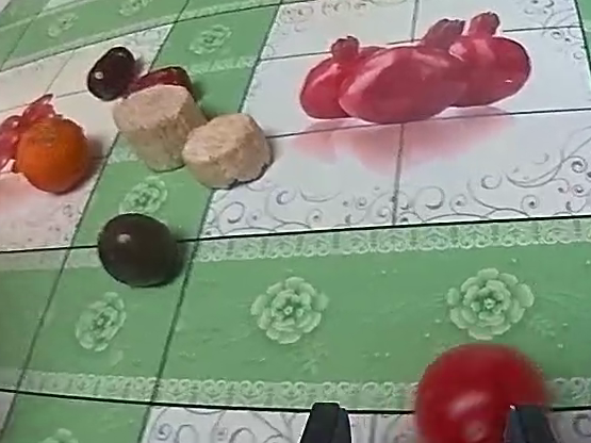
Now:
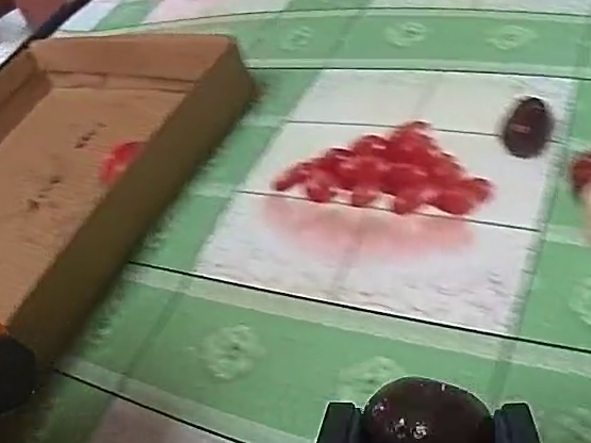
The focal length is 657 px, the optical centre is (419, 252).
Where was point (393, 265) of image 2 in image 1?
[4, 214]
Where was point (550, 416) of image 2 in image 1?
[85, 304]
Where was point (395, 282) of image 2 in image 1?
[3, 227]
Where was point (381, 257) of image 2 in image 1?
out of view
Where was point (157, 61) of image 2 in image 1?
out of view
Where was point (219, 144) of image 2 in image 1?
out of view
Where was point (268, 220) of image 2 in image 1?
out of view
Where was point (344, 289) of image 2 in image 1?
out of view
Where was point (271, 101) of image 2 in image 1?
out of view
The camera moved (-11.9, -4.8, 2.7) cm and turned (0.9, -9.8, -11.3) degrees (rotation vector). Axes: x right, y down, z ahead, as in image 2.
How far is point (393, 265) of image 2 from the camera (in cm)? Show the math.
In image 1: (4, 214)
Lens distortion: too large to triangulate
Depth ≈ 24.2 cm
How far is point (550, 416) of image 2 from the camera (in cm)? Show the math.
In image 1: (85, 304)
Lens distortion: too large to triangulate
Depth ≈ 19.2 cm
